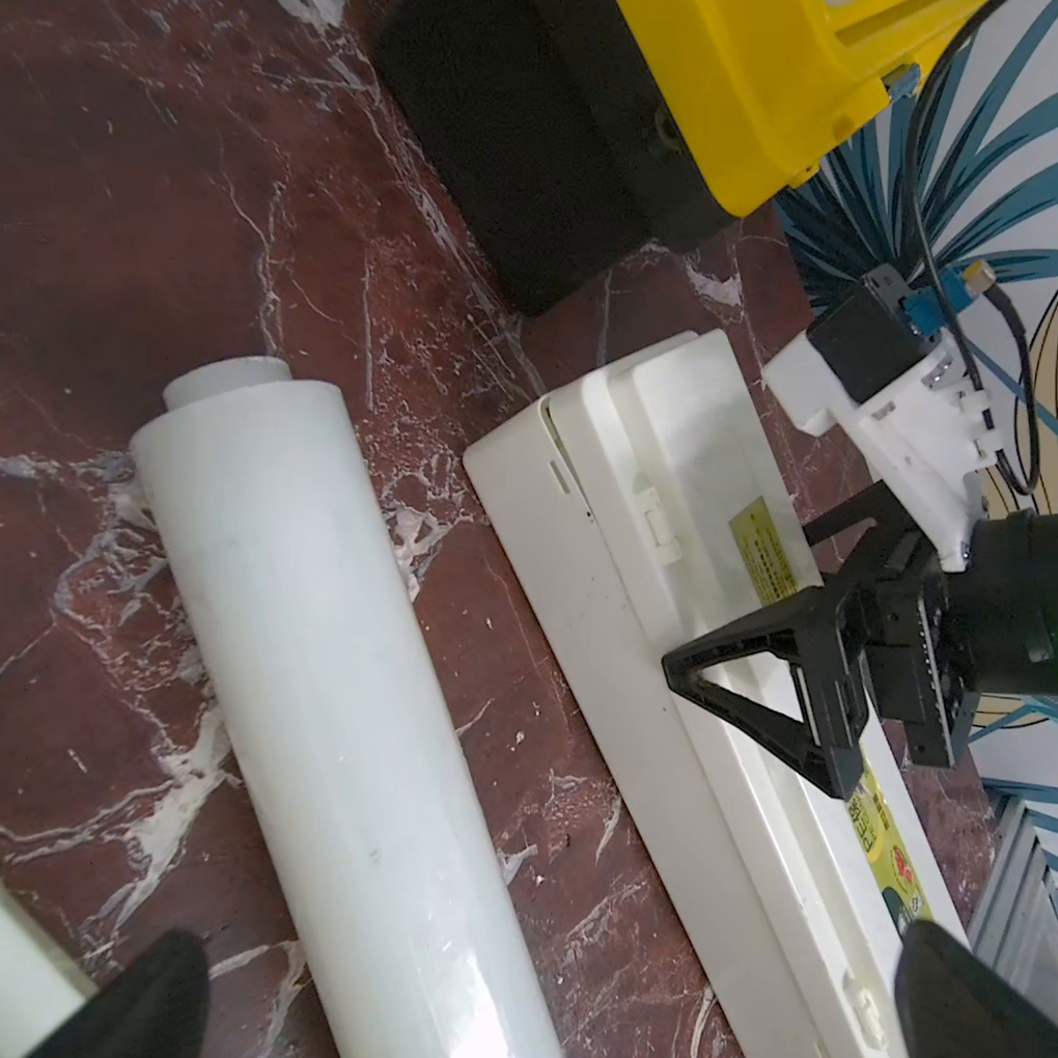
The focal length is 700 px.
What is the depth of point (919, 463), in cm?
23.3
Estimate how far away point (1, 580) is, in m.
0.213
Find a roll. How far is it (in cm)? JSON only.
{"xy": [251, 467], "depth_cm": 20.5}
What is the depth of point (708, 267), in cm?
49.6
